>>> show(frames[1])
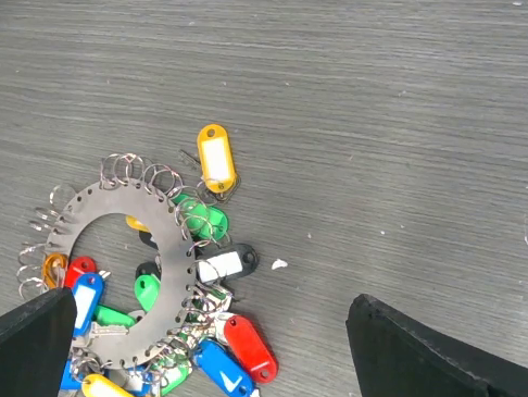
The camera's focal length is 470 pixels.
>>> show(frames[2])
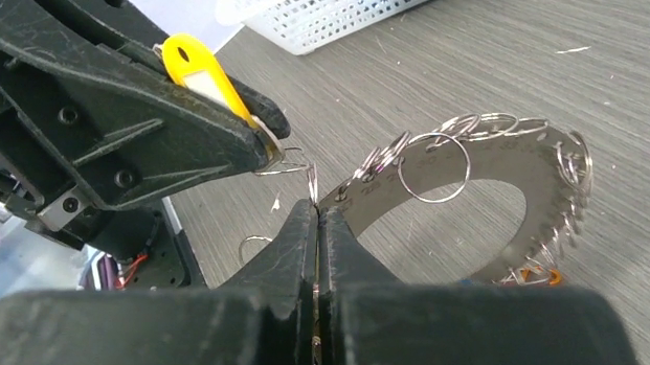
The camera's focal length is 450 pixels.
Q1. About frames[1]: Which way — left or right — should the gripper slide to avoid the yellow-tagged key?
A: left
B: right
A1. B

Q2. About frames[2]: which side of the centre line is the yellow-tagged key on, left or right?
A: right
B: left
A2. B

